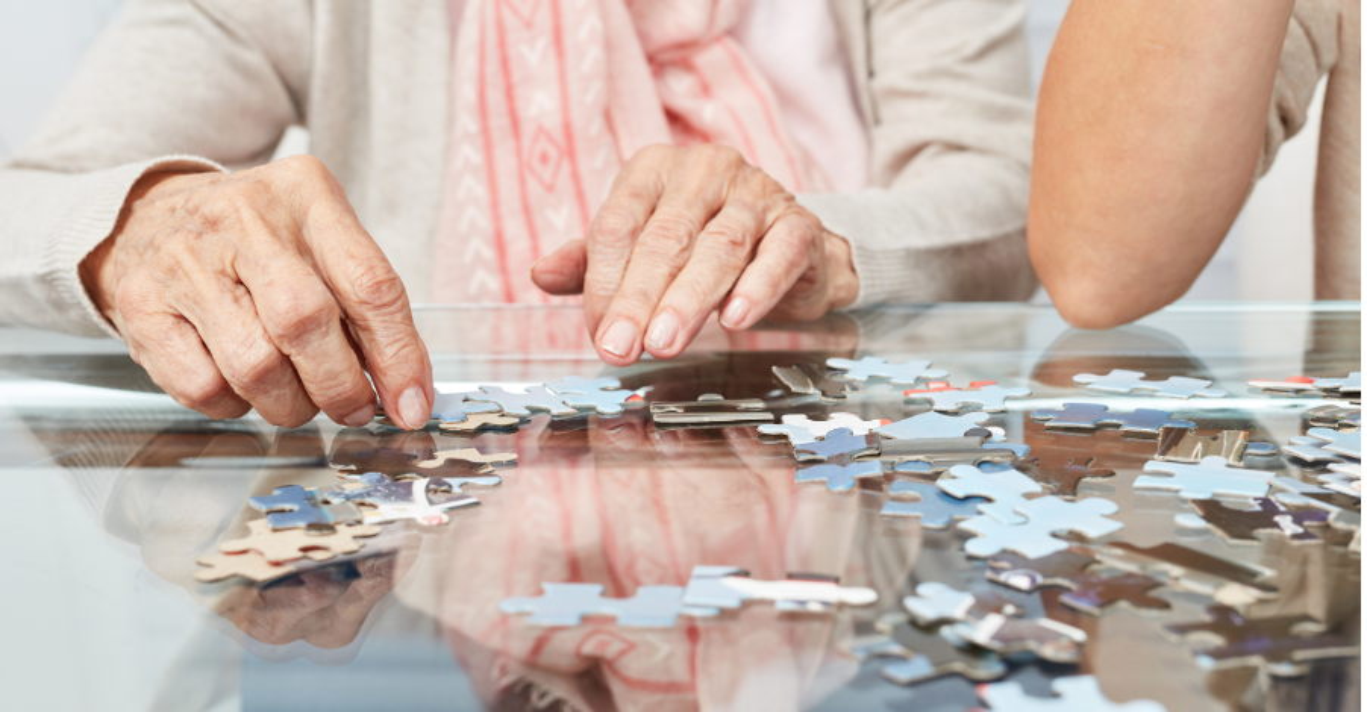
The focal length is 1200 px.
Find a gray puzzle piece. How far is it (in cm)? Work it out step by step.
Position in the image: (597, 605)
Edges: (499, 603), (719, 611)
Apparent size = √((719 - 499)² + (611 - 603)²) = 220 px
Physical size ≈ 5.4 cm
Distance from the camera = focal length · physical size / apparent size = 1200 · 5.4 / 220 = 29.5 cm
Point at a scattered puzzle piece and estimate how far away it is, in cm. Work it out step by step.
Position in the image: (1264, 641)
Edges: (1167, 629), (1357, 650)
Apparent size = √((1357 - 1167)² + (650 - 629)²) = 191 px
Physical size ≈ 4.3 cm
Distance from the camera = focal length · physical size / apparent size = 1200 · 4.3 / 191 = 27.0 cm
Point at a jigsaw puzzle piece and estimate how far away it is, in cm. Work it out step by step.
Position in the image: (770, 591)
Edges: (688, 587), (876, 597)
Apparent size = √((876 - 688)² + (597 - 587)²) = 188 px
Physical size ≈ 4.7 cm
Distance from the camera = focal length · physical size / apparent size = 1200 · 4.7 / 188 = 30.0 cm
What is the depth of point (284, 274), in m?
0.437
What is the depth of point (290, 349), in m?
0.437
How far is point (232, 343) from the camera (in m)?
0.440
